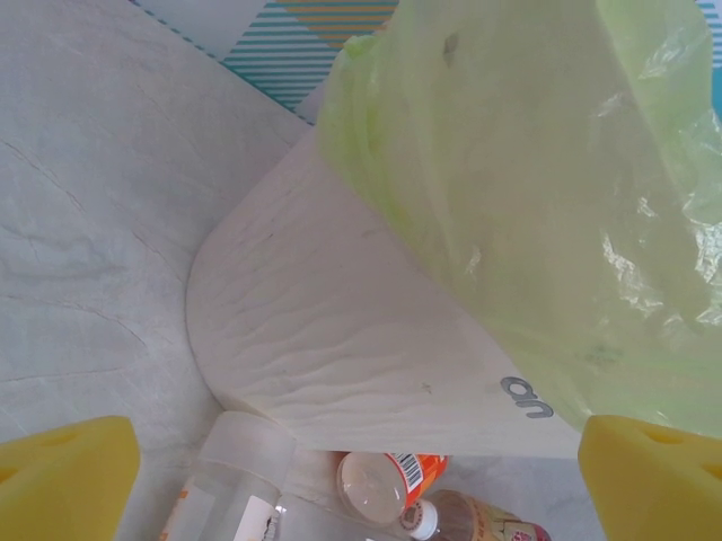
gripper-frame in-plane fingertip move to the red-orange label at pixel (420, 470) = 51 mm right, 218 mm down.
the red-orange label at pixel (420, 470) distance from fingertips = 283 mm.
